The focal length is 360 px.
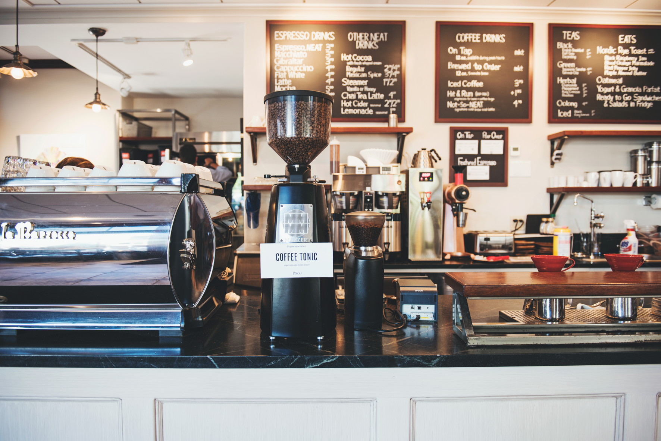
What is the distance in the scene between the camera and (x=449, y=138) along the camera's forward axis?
2.99 metres

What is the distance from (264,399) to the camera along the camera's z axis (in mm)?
959

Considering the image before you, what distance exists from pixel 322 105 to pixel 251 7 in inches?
94.3

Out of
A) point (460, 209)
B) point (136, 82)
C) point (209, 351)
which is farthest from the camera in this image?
point (136, 82)

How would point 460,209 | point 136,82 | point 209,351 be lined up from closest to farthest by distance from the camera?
point 209,351 → point 460,209 → point 136,82

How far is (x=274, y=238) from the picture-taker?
1.01 metres

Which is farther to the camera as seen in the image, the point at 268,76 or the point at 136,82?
the point at 136,82

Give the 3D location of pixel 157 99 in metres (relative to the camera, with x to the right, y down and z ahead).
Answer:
(-2.78, -1.95, 5.80)

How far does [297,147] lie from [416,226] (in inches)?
68.2

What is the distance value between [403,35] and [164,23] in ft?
6.40

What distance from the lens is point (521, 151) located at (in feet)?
9.90

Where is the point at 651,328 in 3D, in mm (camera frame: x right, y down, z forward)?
(928, 314, 1046)

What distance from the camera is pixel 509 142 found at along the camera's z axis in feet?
9.89

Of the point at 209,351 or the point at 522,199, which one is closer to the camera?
the point at 209,351

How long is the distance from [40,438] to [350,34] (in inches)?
119

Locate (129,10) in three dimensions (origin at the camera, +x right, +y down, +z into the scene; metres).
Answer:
(-1.62, -1.70, 2.92)

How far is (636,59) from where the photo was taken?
119 inches

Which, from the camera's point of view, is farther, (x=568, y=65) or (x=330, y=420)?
(x=568, y=65)

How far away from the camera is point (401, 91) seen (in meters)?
2.98

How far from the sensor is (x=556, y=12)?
2.97 m

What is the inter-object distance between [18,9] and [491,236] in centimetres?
417

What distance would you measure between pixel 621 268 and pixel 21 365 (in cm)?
173

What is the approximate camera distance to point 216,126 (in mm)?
5918
